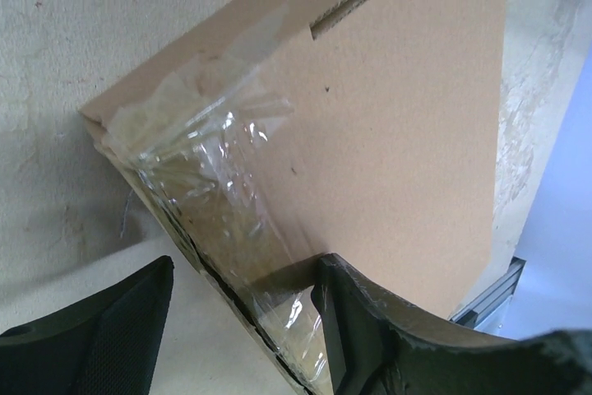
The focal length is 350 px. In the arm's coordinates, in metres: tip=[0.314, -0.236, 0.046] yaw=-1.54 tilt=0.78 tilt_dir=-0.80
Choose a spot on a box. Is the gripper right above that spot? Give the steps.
Box: at (294, 135)
Where the gripper would land: (248, 258)
Offset right in the image ≈ 0.010 m
Offset up in the image ≈ 0.053 m
Image right, in the arm's axes = (cos(yaw), sin(yaw)) = (cos(-1.54), sin(-1.54)) = (0.031, -1.000)
Image up, in the arm's axes = (-sin(yaw), cos(yaw)) = (1.000, 0.031)
Move = offset right × image right + offset up × image up = 0.010 × (0.031, -1.000) + 0.053 × (1.000, 0.031) = (0.053, -0.008) m
Target = tip + move = (0.314, -0.236) + (0.053, -0.008) = (0.367, -0.244) m
Length of the move = √(0.053² + (-0.008)²) = 0.054 m
Lined up (within 0.02 m)? 0.054 ≥ 0.02, so no
